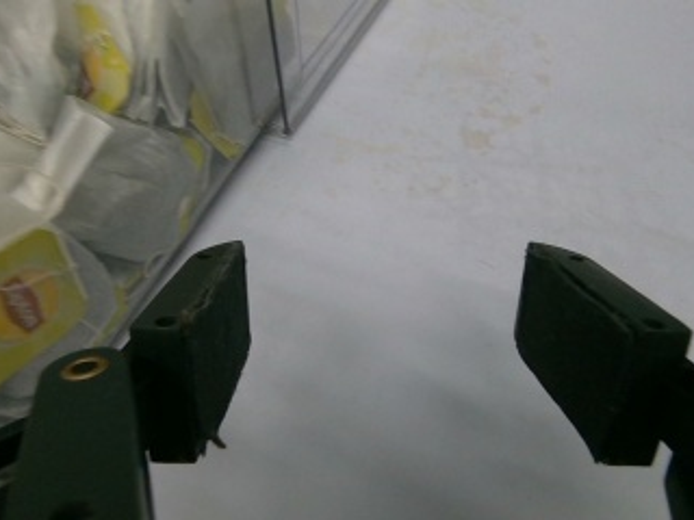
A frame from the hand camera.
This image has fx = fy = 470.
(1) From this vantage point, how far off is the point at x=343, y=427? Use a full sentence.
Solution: Along the camera's viewing axis, the point at x=343, y=427 is 119 millimeters out.
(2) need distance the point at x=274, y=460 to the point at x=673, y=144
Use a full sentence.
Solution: The point at x=274, y=460 and the point at x=673, y=144 are 177 millimeters apart.
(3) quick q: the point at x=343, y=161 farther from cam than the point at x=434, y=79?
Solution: no
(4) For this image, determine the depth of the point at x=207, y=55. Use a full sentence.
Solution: The depth of the point at x=207, y=55 is 133 millimeters.
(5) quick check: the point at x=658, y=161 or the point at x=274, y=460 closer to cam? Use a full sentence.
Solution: The point at x=658, y=161 and the point at x=274, y=460 differ in depth, and the closer of them is the point at x=274, y=460.
